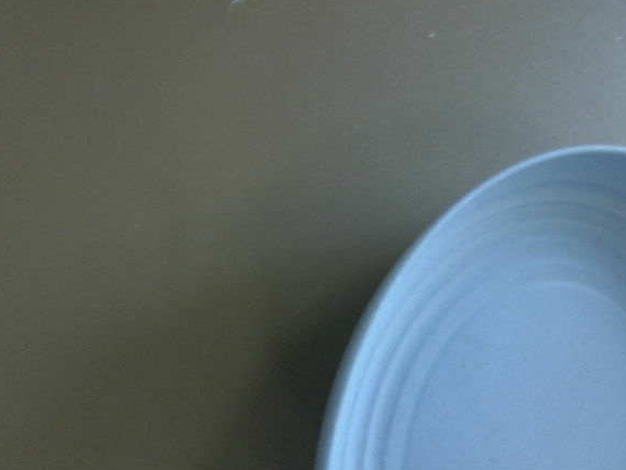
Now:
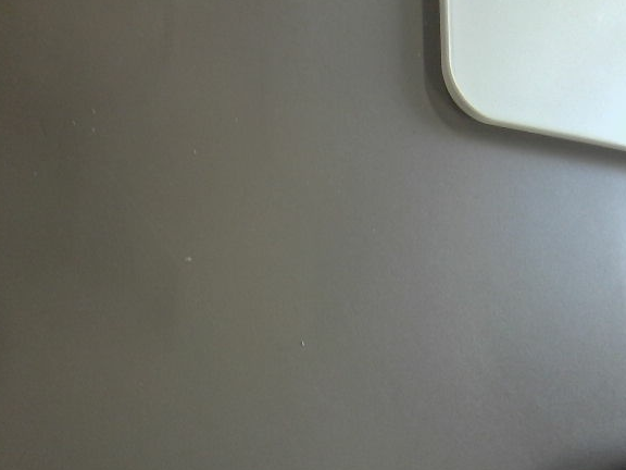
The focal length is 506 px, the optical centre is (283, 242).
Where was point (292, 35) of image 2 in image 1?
out of view
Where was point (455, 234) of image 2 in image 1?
out of view
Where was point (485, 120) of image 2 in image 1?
out of view
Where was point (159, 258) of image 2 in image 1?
out of view
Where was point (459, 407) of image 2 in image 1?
out of view
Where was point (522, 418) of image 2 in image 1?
out of view
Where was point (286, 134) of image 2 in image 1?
out of view
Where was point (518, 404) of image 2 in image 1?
out of view
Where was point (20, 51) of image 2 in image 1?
out of view
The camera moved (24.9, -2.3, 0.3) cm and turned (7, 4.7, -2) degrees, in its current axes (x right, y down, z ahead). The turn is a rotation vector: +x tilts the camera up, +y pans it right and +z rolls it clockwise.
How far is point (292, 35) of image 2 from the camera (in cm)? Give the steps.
In image 1: out of view, so can't triangulate
Depth ≈ 29.3 cm
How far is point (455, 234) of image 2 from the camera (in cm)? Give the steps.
In image 1: out of view, so can't triangulate
Depth ≈ 30.9 cm
